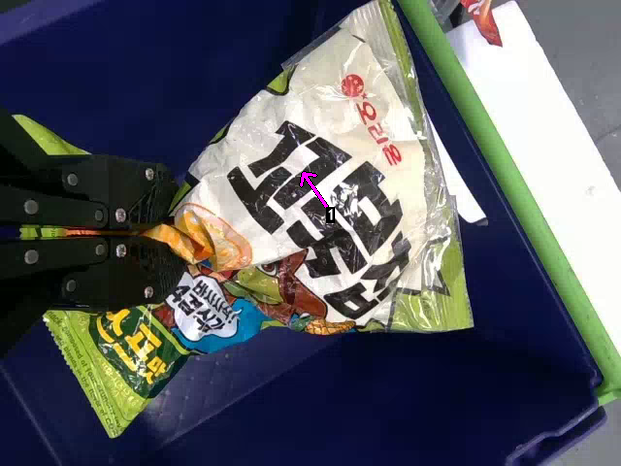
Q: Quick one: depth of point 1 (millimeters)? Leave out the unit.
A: 145
